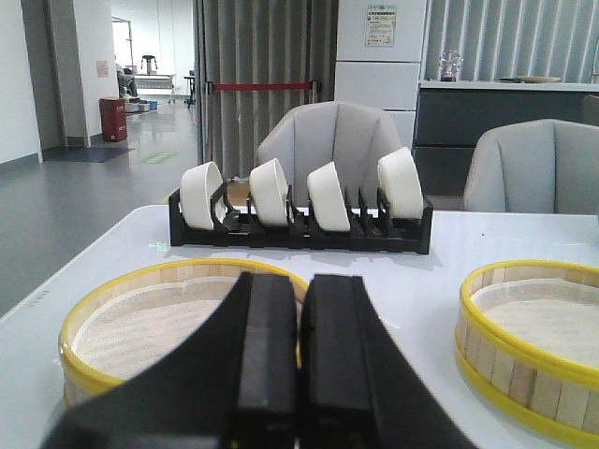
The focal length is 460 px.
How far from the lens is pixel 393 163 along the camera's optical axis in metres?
0.709

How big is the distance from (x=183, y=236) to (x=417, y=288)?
0.361 metres

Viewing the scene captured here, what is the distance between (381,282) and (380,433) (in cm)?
55.8

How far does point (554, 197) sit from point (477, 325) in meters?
0.803

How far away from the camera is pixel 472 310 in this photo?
412mm

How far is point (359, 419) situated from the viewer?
71 mm

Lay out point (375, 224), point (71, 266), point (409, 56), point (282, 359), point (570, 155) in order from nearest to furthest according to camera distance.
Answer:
point (282, 359)
point (71, 266)
point (375, 224)
point (570, 155)
point (409, 56)

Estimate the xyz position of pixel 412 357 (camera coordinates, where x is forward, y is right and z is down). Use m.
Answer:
(0.452, 0.110, 0.151)

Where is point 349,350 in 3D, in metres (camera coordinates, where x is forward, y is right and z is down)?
(0.085, 0.009, 0.027)

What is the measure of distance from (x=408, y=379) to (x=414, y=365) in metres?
0.393

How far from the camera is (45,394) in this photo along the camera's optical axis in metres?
0.398

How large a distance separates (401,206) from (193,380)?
2.144 feet

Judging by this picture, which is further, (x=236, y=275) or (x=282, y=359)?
(x=236, y=275)

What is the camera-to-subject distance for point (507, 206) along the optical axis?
41.03 inches

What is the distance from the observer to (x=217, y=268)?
0.518 m

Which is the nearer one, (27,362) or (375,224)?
(27,362)

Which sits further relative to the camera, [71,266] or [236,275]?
[71,266]

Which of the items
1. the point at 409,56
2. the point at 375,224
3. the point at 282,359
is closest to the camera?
the point at 282,359

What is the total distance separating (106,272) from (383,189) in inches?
16.74

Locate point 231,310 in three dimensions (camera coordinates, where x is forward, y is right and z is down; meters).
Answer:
(0.097, -0.014, 0.022)

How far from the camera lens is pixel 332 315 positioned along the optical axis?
96 millimetres

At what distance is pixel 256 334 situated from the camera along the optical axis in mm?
89

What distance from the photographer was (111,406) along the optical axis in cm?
6.5
